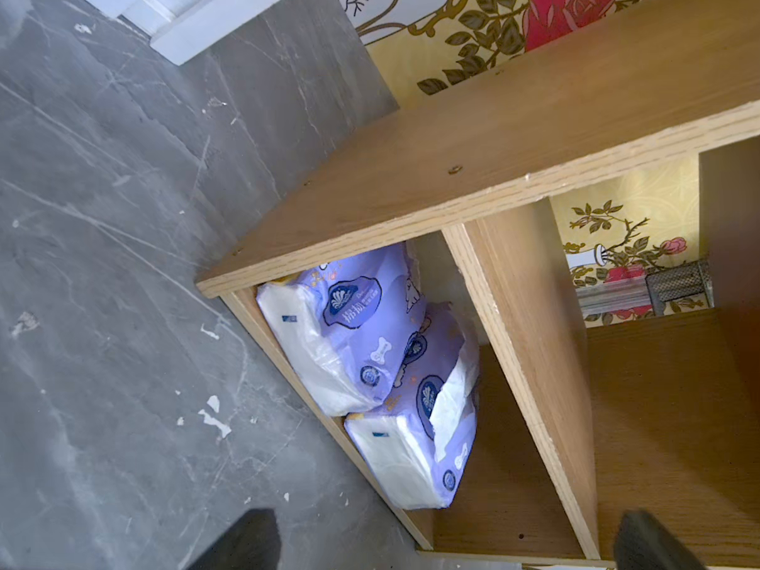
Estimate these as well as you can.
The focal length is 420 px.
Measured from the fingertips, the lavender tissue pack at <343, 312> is 19.0 centimeters away.
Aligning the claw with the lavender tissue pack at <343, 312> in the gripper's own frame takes 6.2 centimeters to the left and 4.3 centimeters down.
